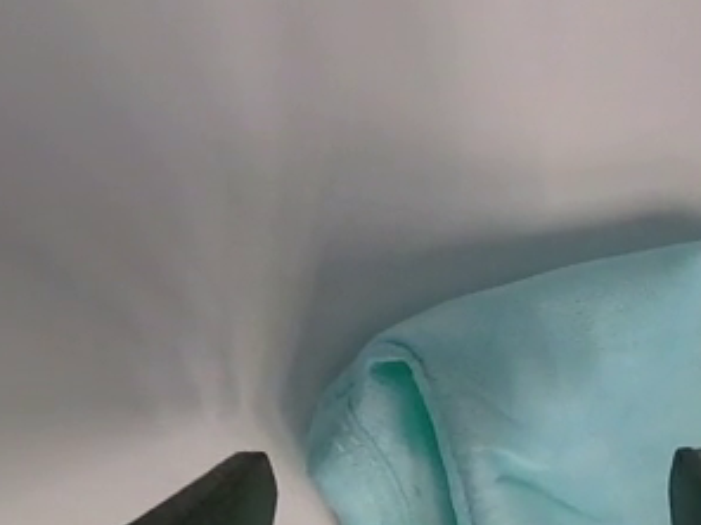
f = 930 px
What's the distance to the white worktop at (72, 145) from the camera position, in cm? 14.1 cm
From this vantage point, how far off is the spot at (280, 20), in cm? 14.4 cm
is the spot at (306, 27) nearer to camera compared to the spot at (354, 429) yes
the spot at (188, 164) or the spot at (415, 412) nearer to camera the spot at (188, 164)
what is distance of the spot at (515, 5) to the camera
In cm, please. 15.6 cm
From this vantage point, how far off is the spot at (264, 147), in cm? 15.1 cm
